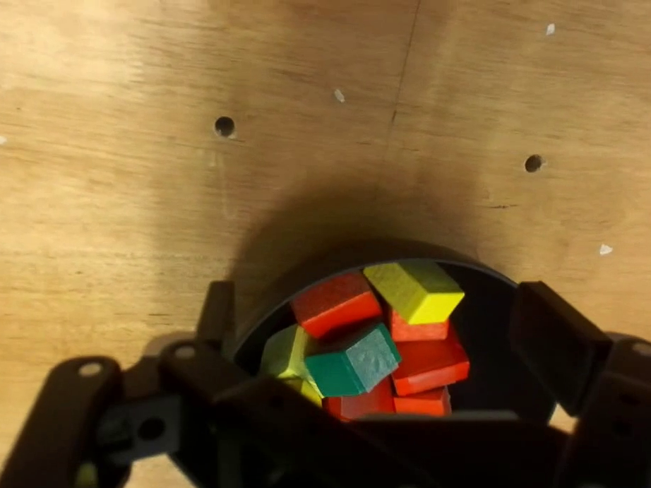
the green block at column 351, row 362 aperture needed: 1.1 in.
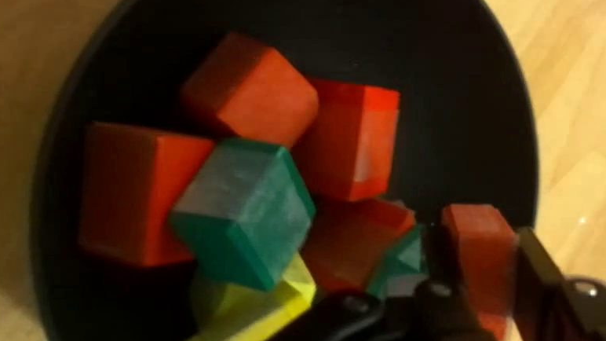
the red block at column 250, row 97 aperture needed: 1.5 in.
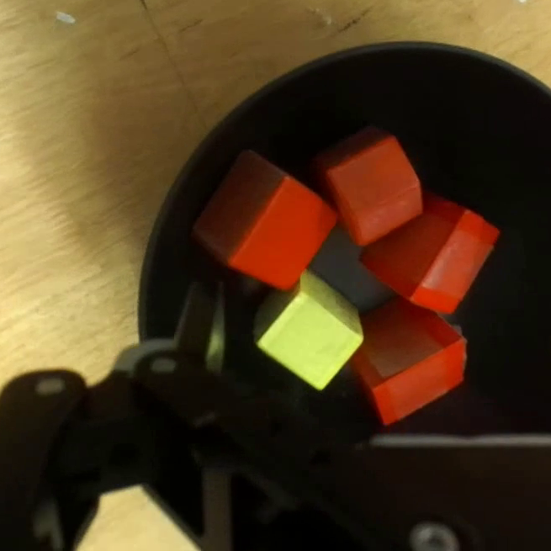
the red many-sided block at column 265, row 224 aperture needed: 1.7 in.
